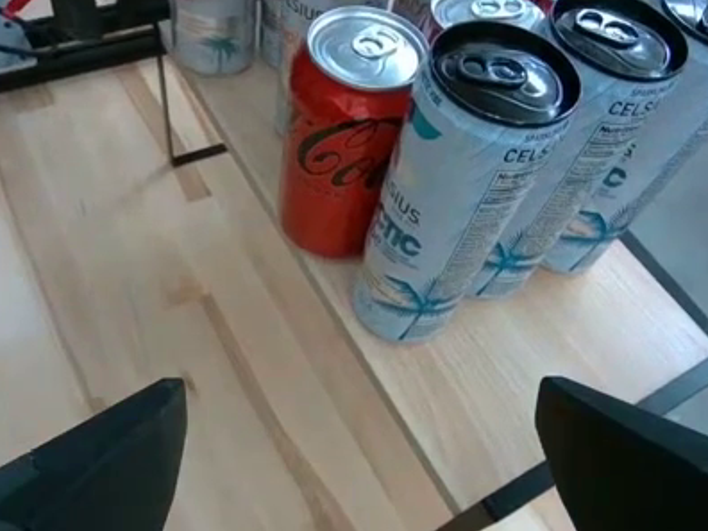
**Question:** Which side should I shove the tall silver printed can near (219, 47) from, right or left, so it slides out of the frame across the more distant side edge?
A: right
B: left
**Answer:** B

**Question:** Relative to the tall silver printed can near (219, 47), does the red cola can near (362, 56) belong to the background or the foreground of the shot?
A: the background
B: the foreground
**Answer:** B

**Question:** Trimming the picture from its left side, which would disappear sooner: the tall silver printed can near (219, 47) or the red cola can near (362, 56)?
A: the red cola can
B: the tall silver printed can
**Answer:** B

**Question:** Suppose the red cola can near (362, 56) and the tall silver printed can near (219, 47) traded spots. Would the red cola can near (362, 56) then be farther from the camera than the tall silver printed can near (219, 47)?
A: yes
B: no
**Answer:** A

